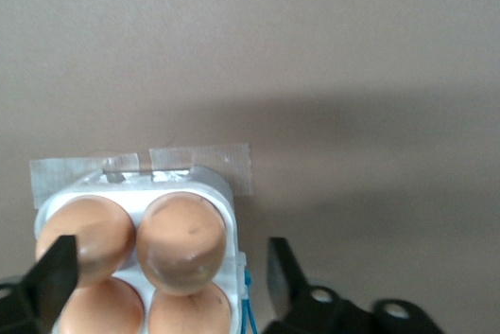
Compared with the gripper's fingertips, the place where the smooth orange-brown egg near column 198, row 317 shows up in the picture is lower.
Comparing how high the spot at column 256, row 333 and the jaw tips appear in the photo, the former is lower.
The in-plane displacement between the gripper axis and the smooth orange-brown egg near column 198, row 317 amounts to 0.4 in right and 1.2 in down.
